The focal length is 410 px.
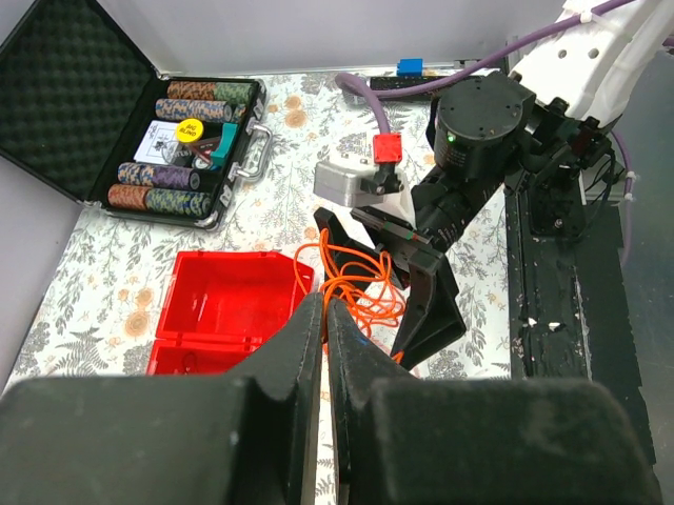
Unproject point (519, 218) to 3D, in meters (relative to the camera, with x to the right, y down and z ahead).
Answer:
(0.271, -0.054, 0.583)

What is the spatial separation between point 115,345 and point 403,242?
0.494 m

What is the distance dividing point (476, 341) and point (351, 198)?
33.7 cm

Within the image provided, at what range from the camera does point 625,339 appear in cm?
49.4

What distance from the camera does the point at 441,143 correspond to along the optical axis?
30.6 centimetres

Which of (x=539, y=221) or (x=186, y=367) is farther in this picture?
(x=539, y=221)

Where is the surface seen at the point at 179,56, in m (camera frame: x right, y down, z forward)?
(-0.312, -0.418, 0.856)

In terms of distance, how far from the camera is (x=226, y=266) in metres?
0.564

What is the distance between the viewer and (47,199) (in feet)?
2.177

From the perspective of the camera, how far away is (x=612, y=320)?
1.657 ft

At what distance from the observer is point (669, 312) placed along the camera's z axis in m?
0.500

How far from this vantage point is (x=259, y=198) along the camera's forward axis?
0.669 m

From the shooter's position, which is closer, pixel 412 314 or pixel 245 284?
pixel 412 314

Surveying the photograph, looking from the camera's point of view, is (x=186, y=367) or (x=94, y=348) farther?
(x=94, y=348)

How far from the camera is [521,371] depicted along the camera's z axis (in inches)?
19.85

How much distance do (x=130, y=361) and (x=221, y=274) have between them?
18.2cm

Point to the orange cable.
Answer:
(359, 279)

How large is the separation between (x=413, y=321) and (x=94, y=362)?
50.7 cm
